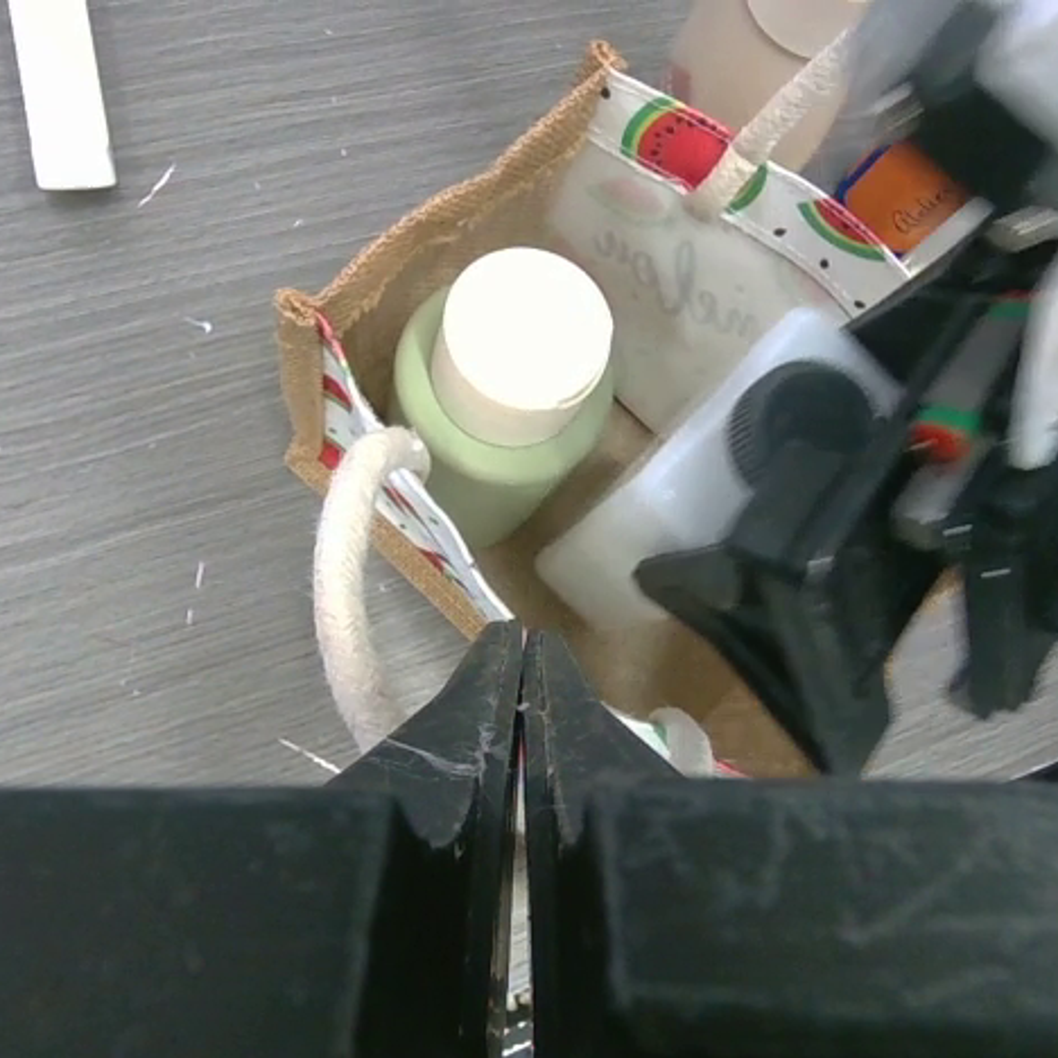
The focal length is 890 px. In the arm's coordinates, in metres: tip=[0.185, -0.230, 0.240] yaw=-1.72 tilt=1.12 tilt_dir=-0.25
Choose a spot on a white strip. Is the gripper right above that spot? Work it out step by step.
White strip: pixel (57, 66)
Going straight down, the gripper lands at: (407, 705)
Gap right in the image ≈ -0.157 m
Gap up in the image ≈ 0.253 m
Image right, in the arm's axes = (cos(yaw), sin(yaw)) = (cos(-1.72), sin(-1.72)) = (-0.149, -0.989)
Image up, in the arm's axes = (-sin(yaw), cos(yaw)) = (0.989, -0.149)
Move = gap right × image right + gap up × image up = -0.157 × (-0.149, -0.989) + 0.253 × (0.989, -0.149) = (0.274, 0.118) m
Goal = tip + move = (0.185, -0.230) + (0.274, 0.118) = (0.459, -0.112) m
Distance to move = √(0.274² + 0.118²) = 0.298 m
Lined up (within 0.02 m)? 0.298 ≥ 0.02, so no
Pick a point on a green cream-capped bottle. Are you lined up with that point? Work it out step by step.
Green cream-capped bottle: pixel (503, 378)
Going straight down, the gripper lands at: (407, 705)
Gap right in the image ≈ 0.009 m
Gap up in the image ≈ 0.078 m
Image right, in the arm's axes = (cos(yaw), sin(yaw)) = (cos(-1.72), sin(-1.72)) = (-0.149, -0.989)
Image up, in the arm's axes = (-sin(yaw), cos(yaw)) = (0.989, -0.149)
Move = gap right × image right + gap up × image up = 0.009 × (-0.149, -0.989) + 0.078 × (0.989, -0.149) = (0.076, -0.021) m
Goal = tip + move = (0.185, -0.230) + (0.076, -0.021) = (0.261, -0.251) m
Distance to move = √(0.076² + (-0.021)²) = 0.079 m
Lined up (within 0.02 m)? 0.079 ≥ 0.02, so no
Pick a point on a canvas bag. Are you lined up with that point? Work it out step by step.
Canvas bag: pixel (584, 191)
Going straight down, the gripper lands at: (407, 705)
Gap right in the image ≈ 0.046 m
Gap up in the image ≈ 0.176 m
Image right, in the arm's axes = (cos(yaw), sin(yaw)) = (cos(-1.72), sin(-1.72)) = (-0.149, -0.989)
Image up, in the arm's axes = (-sin(yaw), cos(yaw)) = (0.989, -0.149)
Move = gap right × image right + gap up × image up = 0.046 × (-0.149, -0.989) + 0.176 × (0.989, -0.149) = (0.167, -0.072) m
Goal = tip + move = (0.185, -0.230) + (0.167, -0.072) = (0.352, -0.302) m
Distance to move = √(0.167² + (-0.072)²) = 0.182 m
Lined up (within 0.02 m)? 0.182 ≥ 0.02, so no
